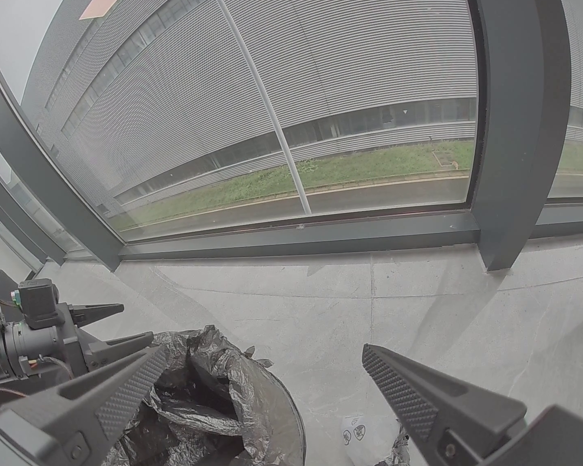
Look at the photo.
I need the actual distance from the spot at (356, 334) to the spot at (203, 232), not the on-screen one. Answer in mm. 578 mm
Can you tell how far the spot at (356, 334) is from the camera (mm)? 382 mm
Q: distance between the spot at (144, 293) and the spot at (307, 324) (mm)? 623 mm
